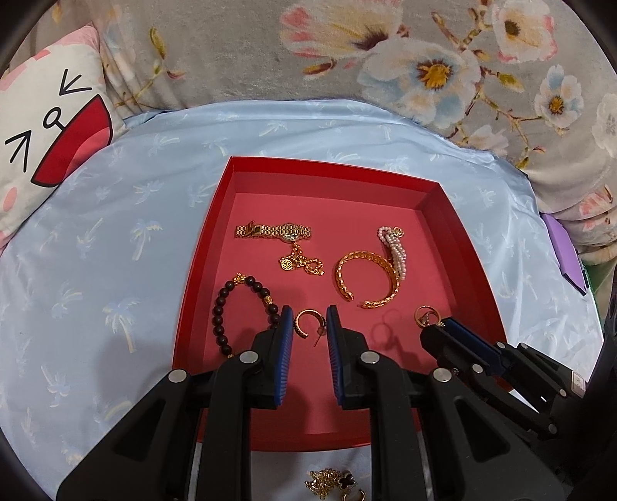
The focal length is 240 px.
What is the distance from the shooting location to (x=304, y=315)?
18.5 cm

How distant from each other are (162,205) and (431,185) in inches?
12.54

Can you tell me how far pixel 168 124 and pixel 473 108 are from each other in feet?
1.849

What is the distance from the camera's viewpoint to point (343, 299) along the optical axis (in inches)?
7.82

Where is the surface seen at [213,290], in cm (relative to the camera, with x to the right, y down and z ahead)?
(-7.8, 3.4, 18.4)

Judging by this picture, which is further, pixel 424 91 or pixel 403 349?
pixel 424 91

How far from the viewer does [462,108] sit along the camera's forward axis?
0.326m

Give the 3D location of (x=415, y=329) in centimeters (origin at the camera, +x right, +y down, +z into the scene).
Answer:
(9.6, 7.1, 18.9)

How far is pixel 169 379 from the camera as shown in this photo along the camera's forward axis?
6.3cm

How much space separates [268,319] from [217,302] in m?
0.043

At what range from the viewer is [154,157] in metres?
0.269

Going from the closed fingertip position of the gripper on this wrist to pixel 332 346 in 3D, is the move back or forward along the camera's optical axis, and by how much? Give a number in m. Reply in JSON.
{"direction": "back", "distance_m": 0.038}

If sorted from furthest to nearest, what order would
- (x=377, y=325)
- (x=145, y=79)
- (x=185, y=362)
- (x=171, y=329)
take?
(x=145, y=79)
(x=377, y=325)
(x=171, y=329)
(x=185, y=362)

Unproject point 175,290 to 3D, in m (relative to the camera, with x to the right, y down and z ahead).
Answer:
(-0.114, 0.035, 0.179)

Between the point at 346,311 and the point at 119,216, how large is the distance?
273 mm

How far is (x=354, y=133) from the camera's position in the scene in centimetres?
32.2

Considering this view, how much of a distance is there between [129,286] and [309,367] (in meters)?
0.173

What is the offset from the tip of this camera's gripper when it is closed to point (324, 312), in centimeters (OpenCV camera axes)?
(1.3, 1.6, 5.9)

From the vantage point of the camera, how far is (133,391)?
0.393 ft

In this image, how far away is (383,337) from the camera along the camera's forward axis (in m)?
0.182

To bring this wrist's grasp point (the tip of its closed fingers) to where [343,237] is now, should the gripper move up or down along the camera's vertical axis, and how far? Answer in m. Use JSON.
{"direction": "up", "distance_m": 0.048}

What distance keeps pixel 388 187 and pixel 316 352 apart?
0.641 feet

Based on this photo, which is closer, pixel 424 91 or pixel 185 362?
pixel 185 362

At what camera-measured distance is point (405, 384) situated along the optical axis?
6.4 cm

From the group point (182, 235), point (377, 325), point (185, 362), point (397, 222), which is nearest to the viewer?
point (185, 362)

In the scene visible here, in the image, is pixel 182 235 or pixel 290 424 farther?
pixel 182 235

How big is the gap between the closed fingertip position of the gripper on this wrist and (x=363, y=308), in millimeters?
81
